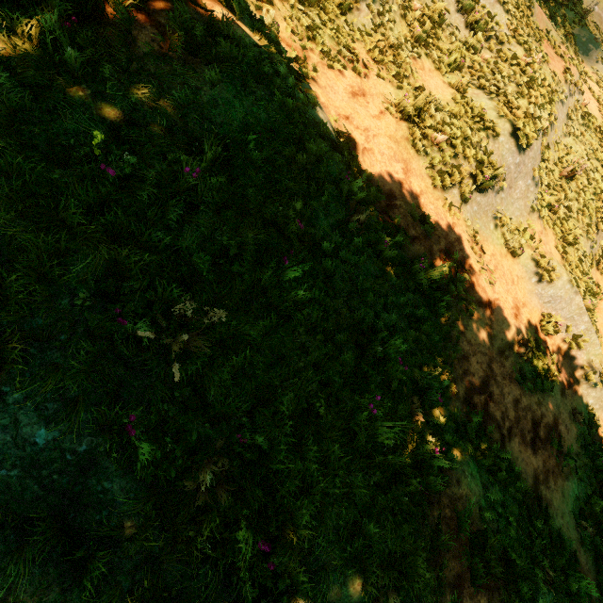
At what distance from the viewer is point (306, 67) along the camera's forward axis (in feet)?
19.5

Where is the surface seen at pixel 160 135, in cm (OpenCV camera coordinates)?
(-135, -159, 288)

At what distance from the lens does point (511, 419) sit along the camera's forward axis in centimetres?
618

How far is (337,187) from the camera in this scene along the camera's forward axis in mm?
4539

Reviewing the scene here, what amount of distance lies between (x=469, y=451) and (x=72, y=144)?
20.1 feet

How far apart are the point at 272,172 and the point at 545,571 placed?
7.14 meters

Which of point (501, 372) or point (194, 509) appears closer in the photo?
point (194, 509)

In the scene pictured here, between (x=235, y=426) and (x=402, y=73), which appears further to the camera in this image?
(x=402, y=73)

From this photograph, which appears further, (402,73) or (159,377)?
(402,73)

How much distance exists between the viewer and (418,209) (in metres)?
6.73

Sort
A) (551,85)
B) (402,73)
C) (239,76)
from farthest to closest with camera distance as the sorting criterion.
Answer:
(551,85) → (402,73) → (239,76)

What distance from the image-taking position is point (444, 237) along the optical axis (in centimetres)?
693

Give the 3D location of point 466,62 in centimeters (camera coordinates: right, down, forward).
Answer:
(518, -748, 944)

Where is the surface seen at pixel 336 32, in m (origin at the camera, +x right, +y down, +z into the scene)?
(0.83, -6.29, 7.05)

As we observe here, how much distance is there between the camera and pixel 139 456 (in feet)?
7.21

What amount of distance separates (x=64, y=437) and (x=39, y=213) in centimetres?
173

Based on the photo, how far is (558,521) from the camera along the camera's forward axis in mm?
5992

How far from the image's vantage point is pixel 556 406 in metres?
7.58

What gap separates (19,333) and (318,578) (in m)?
3.15

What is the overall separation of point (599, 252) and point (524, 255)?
692cm

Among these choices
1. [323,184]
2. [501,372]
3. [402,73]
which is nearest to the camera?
[323,184]

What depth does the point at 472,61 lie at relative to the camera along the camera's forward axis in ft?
30.9

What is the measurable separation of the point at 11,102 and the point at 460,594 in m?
6.52
